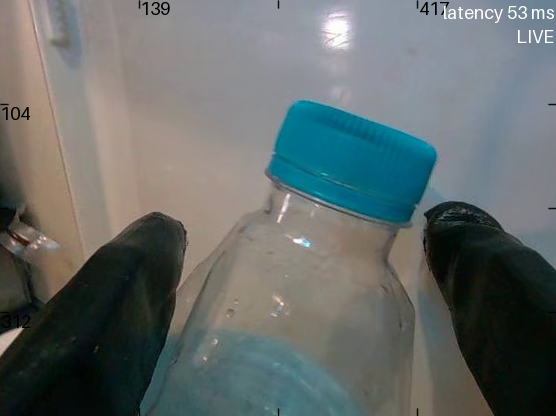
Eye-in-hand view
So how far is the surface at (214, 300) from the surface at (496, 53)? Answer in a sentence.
Between the surface at (214, 300) and the surface at (496, 53), the distance is 92 mm.
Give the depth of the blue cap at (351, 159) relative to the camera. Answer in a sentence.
The blue cap at (351, 159) lies at roughly 74 mm from the camera.
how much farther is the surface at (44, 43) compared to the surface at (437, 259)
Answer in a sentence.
Measured from the camera, the surface at (44, 43) sits behind the surface at (437, 259) by 209 mm.
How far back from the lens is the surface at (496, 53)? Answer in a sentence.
The depth of the surface at (496, 53) is 94 mm.
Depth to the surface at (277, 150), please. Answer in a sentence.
The camera sees the surface at (277, 150) at a depth of 82 mm.
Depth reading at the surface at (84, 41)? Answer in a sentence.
The estimated depth of the surface at (84, 41) from the camera is 260 mm.
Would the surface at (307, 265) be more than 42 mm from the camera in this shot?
yes
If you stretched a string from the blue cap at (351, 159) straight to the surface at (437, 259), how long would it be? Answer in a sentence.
Between the blue cap at (351, 159) and the surface at (437, 259), the distance is 36 mm.
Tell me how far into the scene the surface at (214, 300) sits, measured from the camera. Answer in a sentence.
In camera coordinates, the surface at (214, 300) has a depth of 87 mm.
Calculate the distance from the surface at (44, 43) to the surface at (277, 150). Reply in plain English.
Straight-line distance, the surface at (44, 43) to the surface at (277, 150): 307 mm.
